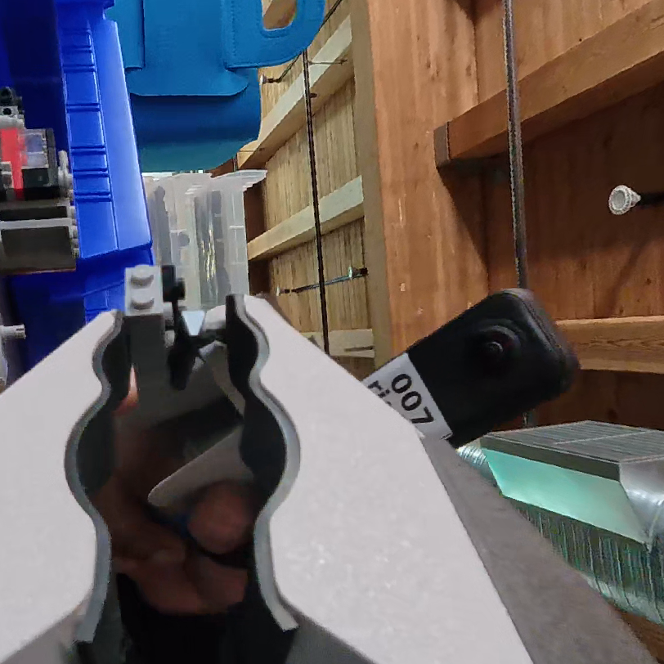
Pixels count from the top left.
Camera distance of the surface at (302,501)? 8 cm.
How far is the surface at (136,530) from where the picture was taken? 21 cm.
Quick check: how far is the surface at (11,563) from the surface at (136,530)? 16 cm.
